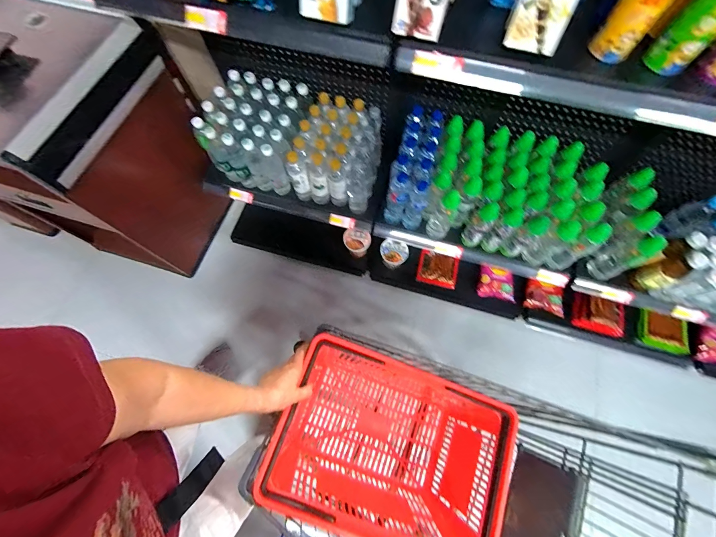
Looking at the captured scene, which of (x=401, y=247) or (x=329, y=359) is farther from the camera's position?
(x=401, y=247)

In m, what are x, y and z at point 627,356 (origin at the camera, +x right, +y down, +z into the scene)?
(1.190, 0.389, 1.335)

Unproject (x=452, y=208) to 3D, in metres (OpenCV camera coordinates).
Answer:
(0.287, -0.182, 0.921)

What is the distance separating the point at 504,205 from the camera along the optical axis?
915 millimetres

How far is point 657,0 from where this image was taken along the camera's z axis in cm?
47.3

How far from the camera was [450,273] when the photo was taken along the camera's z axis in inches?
52.72

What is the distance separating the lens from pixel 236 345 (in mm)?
1435

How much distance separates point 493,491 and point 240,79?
1445mm

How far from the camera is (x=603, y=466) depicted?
587 mm

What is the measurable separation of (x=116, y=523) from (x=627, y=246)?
1239 millimetres

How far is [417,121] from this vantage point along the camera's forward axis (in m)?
1.005

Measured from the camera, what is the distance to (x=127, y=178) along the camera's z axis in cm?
110.8

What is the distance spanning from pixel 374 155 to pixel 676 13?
0.822 m

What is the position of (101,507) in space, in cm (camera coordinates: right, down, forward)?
(-19.7, 18.4, 23.2)

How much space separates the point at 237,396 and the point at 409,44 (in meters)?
0.715

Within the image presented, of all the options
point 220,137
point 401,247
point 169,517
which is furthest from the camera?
point 401,247

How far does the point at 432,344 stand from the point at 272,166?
103.4 centimetres

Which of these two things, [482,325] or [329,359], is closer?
[329,359]

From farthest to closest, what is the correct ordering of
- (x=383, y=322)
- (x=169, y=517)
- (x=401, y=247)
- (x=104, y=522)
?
1. (x=383, y=322)
2. (x=401, y=247)
3. (x=169, y=517)
4. (x=104, y=522)

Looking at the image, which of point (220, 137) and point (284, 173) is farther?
point (284, 173)

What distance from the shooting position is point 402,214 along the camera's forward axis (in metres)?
1.083

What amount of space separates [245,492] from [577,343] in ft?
4.444

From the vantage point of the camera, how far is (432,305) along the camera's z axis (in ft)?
4.583
